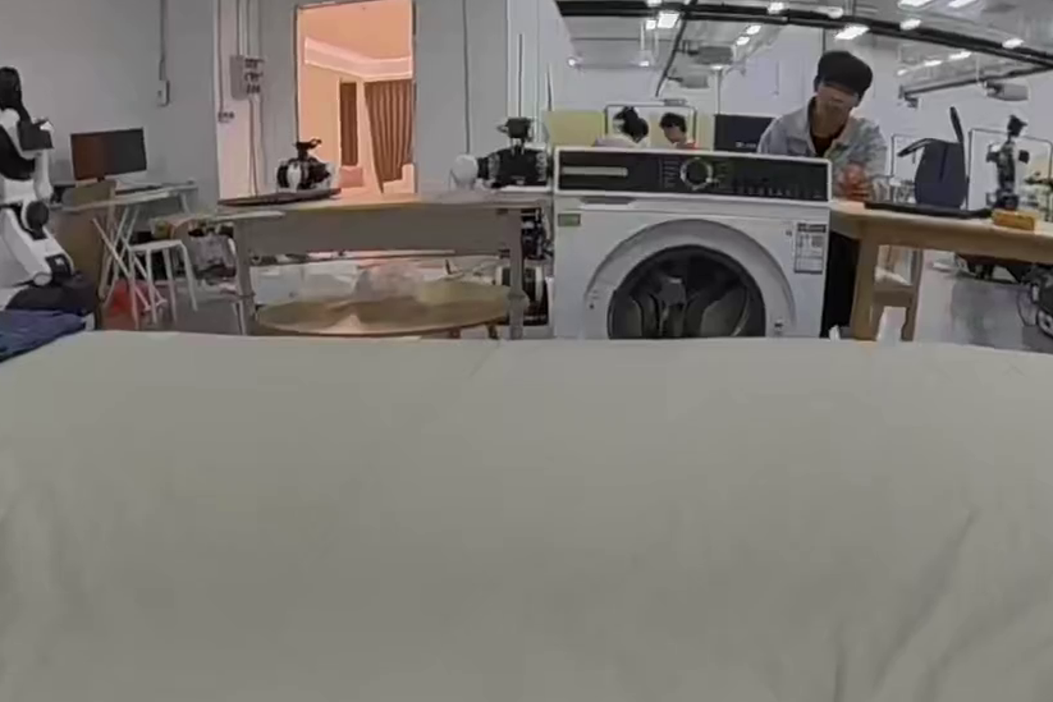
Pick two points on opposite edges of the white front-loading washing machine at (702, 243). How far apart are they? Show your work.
Actual span ≈ 57.8 cm
Opposite edges: (554, 243), (827, 243)
Span in the image = 827 − 554 = 273 px
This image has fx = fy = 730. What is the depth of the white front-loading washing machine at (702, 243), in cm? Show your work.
Depth = focal length × actual span / span in the image = 730 × 57.8 / 273 = 154.6 cm
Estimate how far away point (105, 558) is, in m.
0.45
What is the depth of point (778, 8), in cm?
699.0
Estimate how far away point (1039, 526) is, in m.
0.49
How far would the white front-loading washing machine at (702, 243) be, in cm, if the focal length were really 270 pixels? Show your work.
Depth = focal length × actual span / span in the image = 270 × 57.8 / 273 = 57.2 cm
